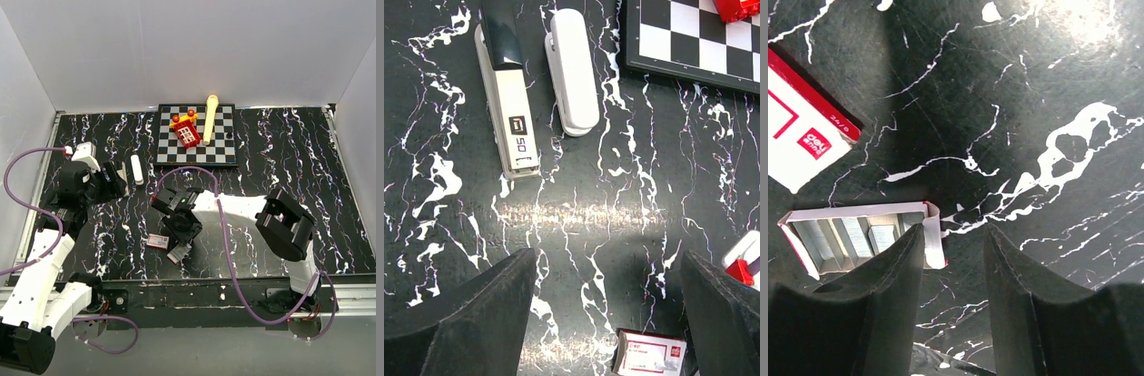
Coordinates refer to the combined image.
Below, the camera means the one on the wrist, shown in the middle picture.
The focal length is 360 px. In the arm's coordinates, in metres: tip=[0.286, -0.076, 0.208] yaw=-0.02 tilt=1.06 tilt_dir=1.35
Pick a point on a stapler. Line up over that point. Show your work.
Stapler: at (509, 104)
Going straight down, the gripper lands at: (536, 263)
Offset right in the image ≈ -0.035 m
Offset up in the image ≈ 0.129 m
Image right, in the arm's axes = (cos(yaw), sin(yaw)) = (cos(-0.02), sin(-0.02)) = (1.000, -0.020)
Image up, in the arm's axes = (-sin(yaw), cos(yaw)) = (0.020, 1.000)
Move = offset right · image right + offset up · image up = -0.035 · (1.000, -0.020) + 0.129 · (0.020, 1.000) = (-0.032, 0.130) m
Goal = tip + move = (0.286, -0.076) + (-0.032, 0.130) = (0.254, 0.054) m
Length of the move = √((-0.032)² + 0.130²) = 0.134 m
Lined up before the move (within 0.02 m)? 0.134 ≥ 0.02, so no
